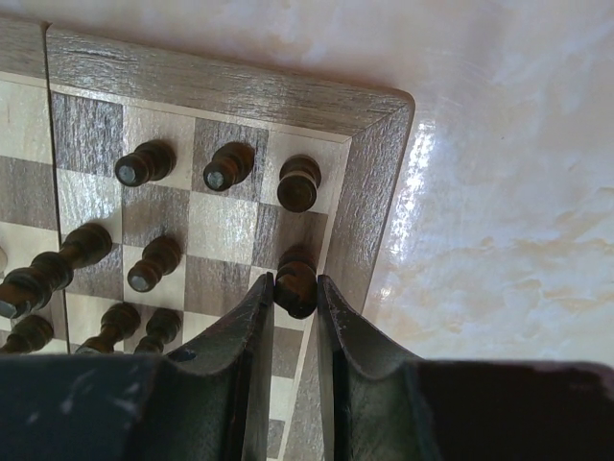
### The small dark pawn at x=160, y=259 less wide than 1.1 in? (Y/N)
Y.

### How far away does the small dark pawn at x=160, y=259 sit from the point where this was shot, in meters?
Its depth is about 0.157 m.

